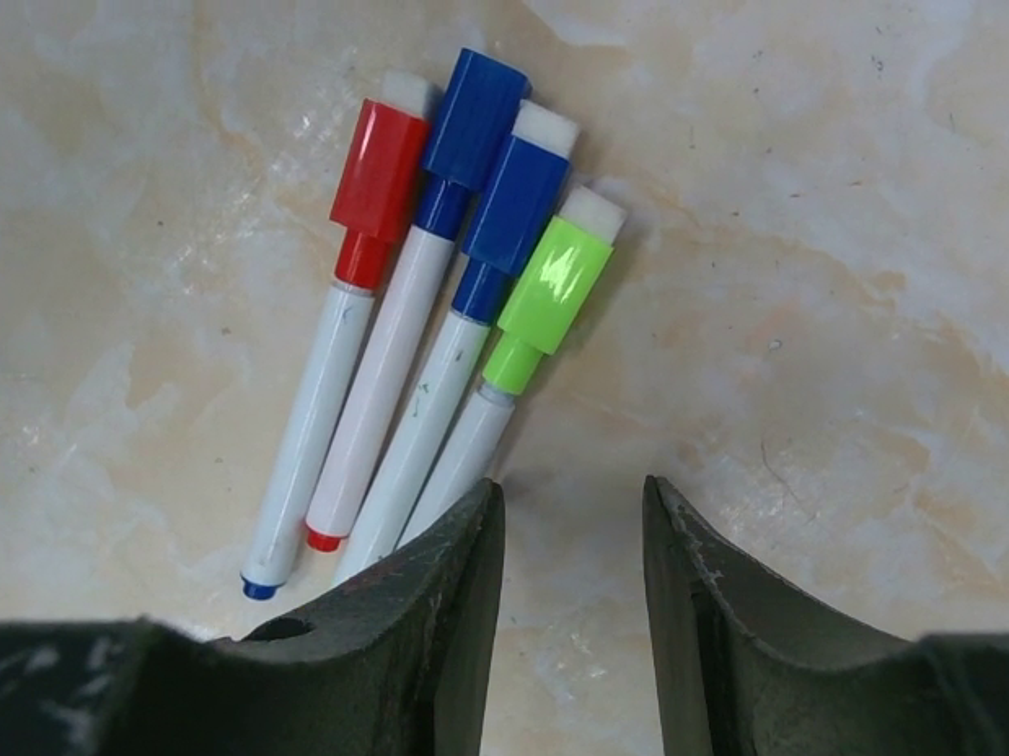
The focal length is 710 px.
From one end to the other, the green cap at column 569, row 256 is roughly 36 millimetres.
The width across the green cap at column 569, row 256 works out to 13 millimetres.
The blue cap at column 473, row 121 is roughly 12 millimetres across.
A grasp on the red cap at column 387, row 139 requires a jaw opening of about 13 millimetres.
